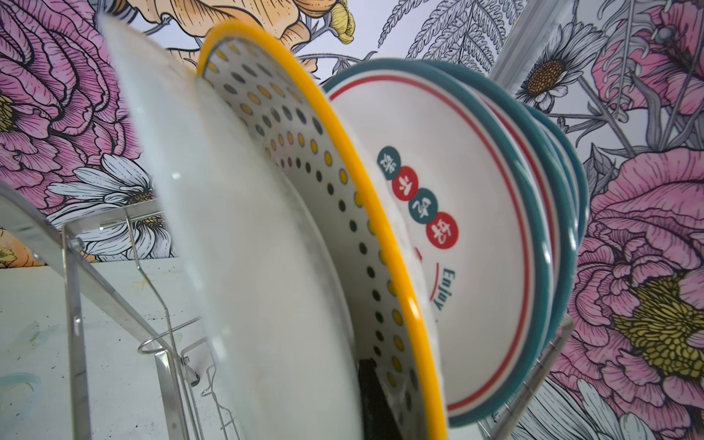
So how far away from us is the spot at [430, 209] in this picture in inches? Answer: 5.4 inches
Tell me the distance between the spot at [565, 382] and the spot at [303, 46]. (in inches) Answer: 23.4 inches
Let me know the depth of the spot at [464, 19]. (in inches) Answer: 14.0 inches
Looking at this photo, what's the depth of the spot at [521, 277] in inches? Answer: 4.0 inches
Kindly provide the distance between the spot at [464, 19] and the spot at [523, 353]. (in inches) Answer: 17.0 inches
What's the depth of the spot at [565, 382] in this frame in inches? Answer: 14.7 inches
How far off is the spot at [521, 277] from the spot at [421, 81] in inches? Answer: 3.6 inches
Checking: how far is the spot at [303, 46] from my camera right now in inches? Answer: 13.0 inches
